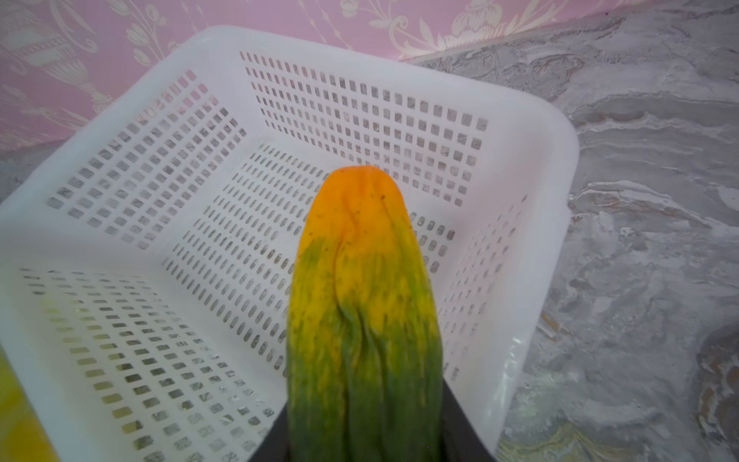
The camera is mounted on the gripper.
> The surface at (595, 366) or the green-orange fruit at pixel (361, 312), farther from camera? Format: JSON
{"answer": "surface at (595, 366)"}
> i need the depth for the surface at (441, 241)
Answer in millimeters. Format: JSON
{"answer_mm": 230}
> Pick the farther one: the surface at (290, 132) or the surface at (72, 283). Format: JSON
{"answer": "surface at (290, 132)"}
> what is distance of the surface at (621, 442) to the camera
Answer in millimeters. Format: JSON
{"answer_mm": 161}
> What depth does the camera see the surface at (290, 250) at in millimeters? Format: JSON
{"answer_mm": 252}
